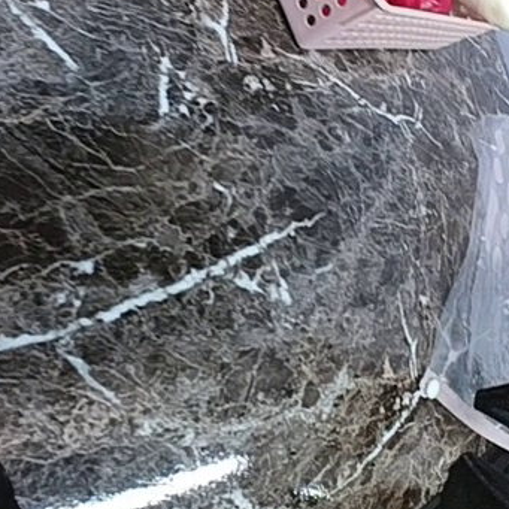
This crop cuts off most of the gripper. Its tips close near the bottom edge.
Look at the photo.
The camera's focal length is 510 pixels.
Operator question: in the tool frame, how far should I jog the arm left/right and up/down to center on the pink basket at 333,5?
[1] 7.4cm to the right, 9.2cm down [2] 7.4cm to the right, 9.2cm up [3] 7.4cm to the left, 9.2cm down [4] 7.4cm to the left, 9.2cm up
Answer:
[2]
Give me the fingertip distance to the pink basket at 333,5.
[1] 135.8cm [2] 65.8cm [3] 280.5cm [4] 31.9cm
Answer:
[4]
